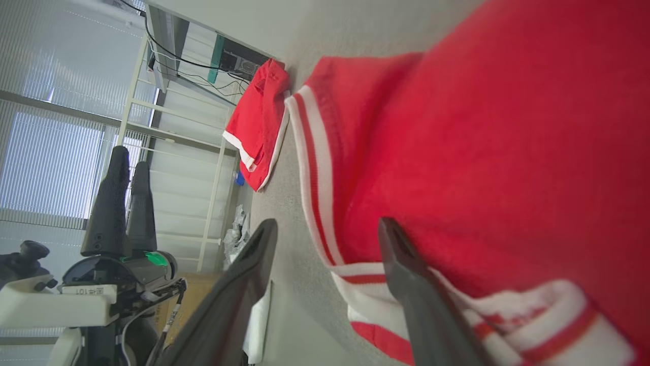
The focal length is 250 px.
Estimate how far point (110, 104) lies from point (61, 170) in the physical scene.
[A] 0.6 metres
[B] 0.4 metres
[A]
Point (226, 75) to point (122, 52), how far?
[A] 0.6 metres
[B] 1.0 metres
[B]
What is the direct line distance between point (334, 315) and point (202, 222)?
[A] 2.2 metres
[B] 7.2 metres
[C] 4.0 metres
[D] 13.0 metres
[A]
Tell me the distance from the viewpoint to point (226, 75).
[A] 6.6 metres
[B] 3.0 metres
[C] 1.4 metres
[C]
depth from camera for point (202, 222)
[A] 1.2 metres
[B] 2.1 metres
[B]
